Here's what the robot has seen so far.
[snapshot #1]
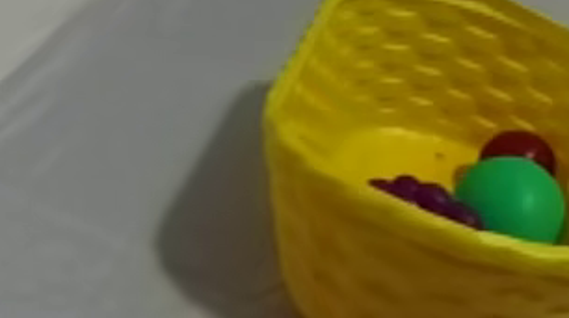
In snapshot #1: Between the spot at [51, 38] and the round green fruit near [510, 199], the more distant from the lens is the spot at [51, 38].
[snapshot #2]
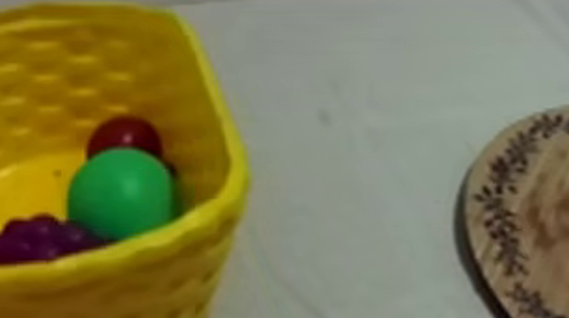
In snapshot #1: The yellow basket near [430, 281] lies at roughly 10.1 inches from the camera.
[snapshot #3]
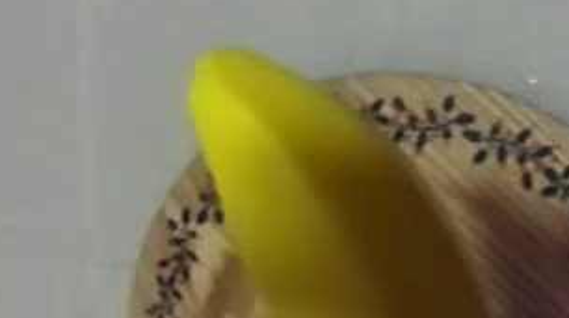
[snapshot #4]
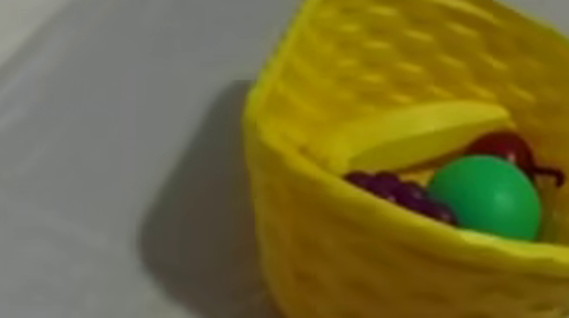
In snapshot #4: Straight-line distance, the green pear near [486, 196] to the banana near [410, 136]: 3.8 inches.
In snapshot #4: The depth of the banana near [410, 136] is 16.9 inches.
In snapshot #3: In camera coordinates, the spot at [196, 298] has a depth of 14.5 inches.
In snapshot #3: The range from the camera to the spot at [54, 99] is 16.7 inches.
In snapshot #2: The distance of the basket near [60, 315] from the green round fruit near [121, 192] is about 4.3 inches.
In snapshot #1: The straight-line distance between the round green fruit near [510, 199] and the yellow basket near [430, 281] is 4.0 inches.
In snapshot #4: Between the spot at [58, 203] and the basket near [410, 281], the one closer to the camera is the basket near [410, 281].
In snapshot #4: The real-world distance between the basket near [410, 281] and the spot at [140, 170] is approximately 7.7 inches.
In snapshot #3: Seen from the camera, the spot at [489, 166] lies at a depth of 11.3 inches.
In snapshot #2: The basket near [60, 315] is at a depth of 10.4 inches.
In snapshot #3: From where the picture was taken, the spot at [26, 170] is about 17.4 inches away.
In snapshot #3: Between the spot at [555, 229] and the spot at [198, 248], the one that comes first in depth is the spot at [555, 229].
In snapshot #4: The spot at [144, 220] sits 14.6 inches from the camera.
